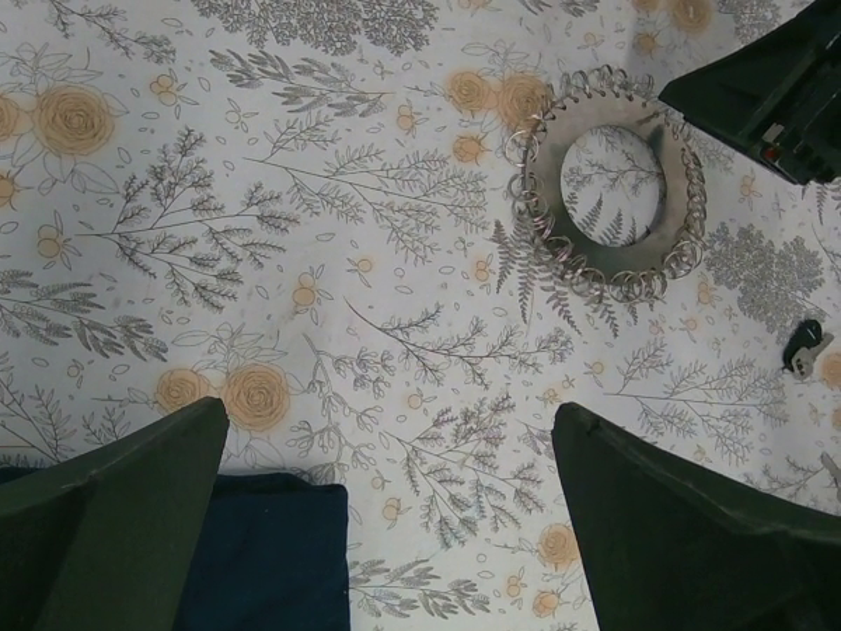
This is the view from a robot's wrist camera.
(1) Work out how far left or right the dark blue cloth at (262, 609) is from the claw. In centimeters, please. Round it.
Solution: 7cm to the left.
